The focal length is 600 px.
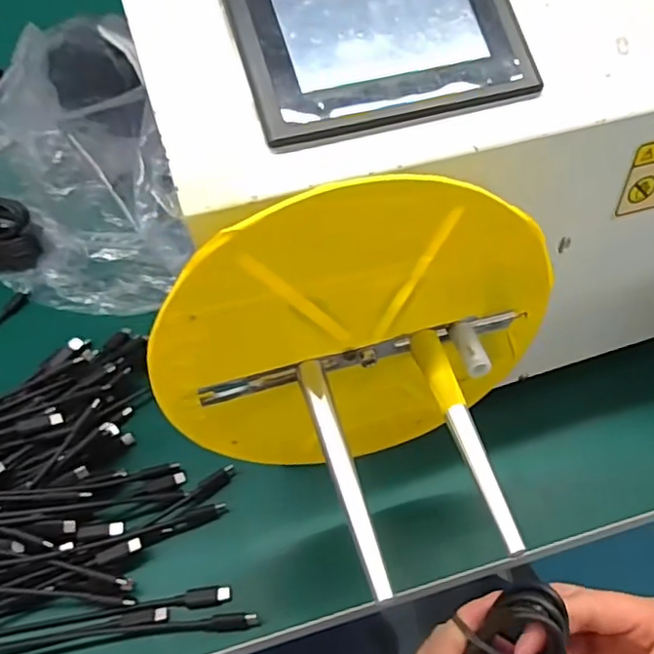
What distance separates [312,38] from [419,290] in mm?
131

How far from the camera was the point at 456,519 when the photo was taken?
52.7 cm

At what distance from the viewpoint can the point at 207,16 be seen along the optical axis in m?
0.31

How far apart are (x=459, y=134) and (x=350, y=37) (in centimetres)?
7.0

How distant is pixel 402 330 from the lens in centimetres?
30.0

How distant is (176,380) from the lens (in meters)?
0.29

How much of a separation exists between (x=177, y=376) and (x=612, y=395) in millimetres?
381

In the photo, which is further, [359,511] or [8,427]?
[8,427]

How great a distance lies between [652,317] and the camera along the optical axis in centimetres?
44.6

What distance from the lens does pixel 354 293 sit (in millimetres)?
273

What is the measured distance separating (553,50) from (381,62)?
9.3 cm

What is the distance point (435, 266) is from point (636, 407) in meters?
0.32

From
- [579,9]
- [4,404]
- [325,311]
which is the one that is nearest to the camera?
[325,311]

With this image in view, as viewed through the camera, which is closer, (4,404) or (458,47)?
(458,47)

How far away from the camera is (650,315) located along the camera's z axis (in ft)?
1.46

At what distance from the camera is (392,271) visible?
26.8 cm

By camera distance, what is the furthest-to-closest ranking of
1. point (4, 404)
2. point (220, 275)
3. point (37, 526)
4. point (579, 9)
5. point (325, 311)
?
point (4, 404)
point (37, 526)
point (579, 9)
point (325, 311)
point (220, 275)

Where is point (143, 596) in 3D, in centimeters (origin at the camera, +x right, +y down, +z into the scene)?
(-11.8, 18.2, 40.9)

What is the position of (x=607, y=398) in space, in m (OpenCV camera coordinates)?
(0.250, 0.064, 0.495)

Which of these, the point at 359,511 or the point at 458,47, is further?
the point at 458,47

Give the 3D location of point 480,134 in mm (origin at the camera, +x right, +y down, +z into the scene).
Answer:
(77, -93, 290)

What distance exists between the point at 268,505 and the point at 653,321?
33.5 centimetres

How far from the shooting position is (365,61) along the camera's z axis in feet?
0.97
